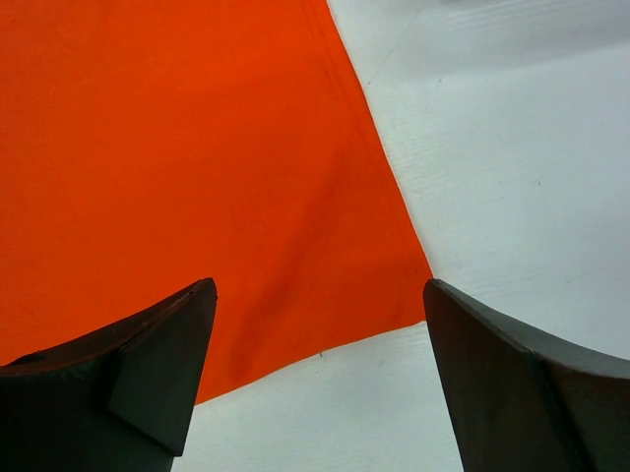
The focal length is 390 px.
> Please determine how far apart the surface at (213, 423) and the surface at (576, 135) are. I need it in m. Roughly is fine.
It's about 0.33 m.
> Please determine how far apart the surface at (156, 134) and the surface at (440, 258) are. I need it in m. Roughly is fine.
It's about 0.22 m.
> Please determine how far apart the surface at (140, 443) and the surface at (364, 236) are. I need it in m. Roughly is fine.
It's about 0.20 m.
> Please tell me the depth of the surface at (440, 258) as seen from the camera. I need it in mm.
I'd say 269 mm.
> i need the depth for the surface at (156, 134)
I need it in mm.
Looks like 282 mm.
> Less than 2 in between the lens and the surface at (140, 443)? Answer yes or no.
No
